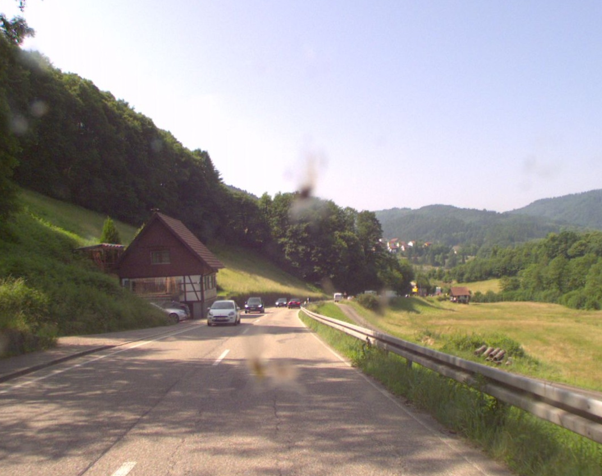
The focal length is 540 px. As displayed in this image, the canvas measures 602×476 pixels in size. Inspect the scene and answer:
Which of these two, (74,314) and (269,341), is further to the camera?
(74,314)

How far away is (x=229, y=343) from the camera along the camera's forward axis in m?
19.0

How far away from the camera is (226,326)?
3046 cm

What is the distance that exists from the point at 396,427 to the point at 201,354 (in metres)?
9.46

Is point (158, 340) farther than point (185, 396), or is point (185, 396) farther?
point (158, 340)

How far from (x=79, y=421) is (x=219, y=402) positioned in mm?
2046

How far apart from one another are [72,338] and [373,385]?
14.6 metres

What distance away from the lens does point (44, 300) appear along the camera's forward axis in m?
21.4

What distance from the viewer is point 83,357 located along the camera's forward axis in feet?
48.0

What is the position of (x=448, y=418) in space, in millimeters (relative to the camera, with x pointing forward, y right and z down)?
(6303, 1715, 2104)

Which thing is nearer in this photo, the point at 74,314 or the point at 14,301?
the point at 14,301

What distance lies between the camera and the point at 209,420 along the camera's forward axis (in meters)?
6.73

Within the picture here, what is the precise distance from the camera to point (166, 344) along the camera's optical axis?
18.4 metres

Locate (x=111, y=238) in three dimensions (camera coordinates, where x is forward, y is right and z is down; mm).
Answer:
(48853, -17396, 132)

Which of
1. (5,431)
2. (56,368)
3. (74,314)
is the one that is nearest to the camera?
(5,431)

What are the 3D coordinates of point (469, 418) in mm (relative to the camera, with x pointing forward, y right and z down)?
(5951, 1837, 1984)

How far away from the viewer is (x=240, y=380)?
1015cm

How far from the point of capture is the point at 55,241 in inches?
1607

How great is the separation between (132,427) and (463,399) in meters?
3.92

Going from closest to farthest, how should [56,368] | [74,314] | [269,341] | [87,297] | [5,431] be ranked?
[5,431] → [56,368] → [269,341] → [74,314] → [87,297]

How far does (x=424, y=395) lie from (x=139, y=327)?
76.8 ft

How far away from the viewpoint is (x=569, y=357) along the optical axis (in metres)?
73.2

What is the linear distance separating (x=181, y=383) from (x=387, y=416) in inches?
175
